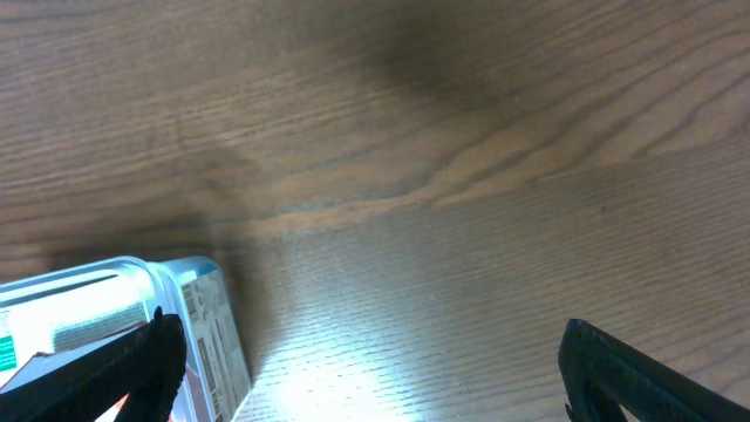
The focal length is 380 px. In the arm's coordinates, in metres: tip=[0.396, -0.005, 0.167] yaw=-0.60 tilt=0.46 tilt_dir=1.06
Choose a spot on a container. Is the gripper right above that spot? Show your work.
Container: pixel (66, 306)
Where the gripper would land: (383, 266)
Gap right in the picture ≈ -0.183 m
Gap up in the picture ≈ -0.018 m
Picture right, in the arm's axes = (cos(yaw), sin(yaw)) = (cos(-0.60), sin(-0.60)) = (0.825, -0.565)
Picture up, in the arm's axes = (-sin(yaw), cos(yaw)) = (0.565, 0.825)
Move = gap right × picture right + gap up × picture up = -0.183 × (0.825, -0.565) + (-0.018) × (0.565, 0.825) = (-0.161, 0.089) m
New position = tip + move = (0.396, -0.005) + (-0.161, 0.089) = (0.235, 0.084) m
Distance to move = √((-0.161)² + 0.089²) = 0.184 m
Lined up (within 0.02 m)? 0.184 ≥ 0.02, so no
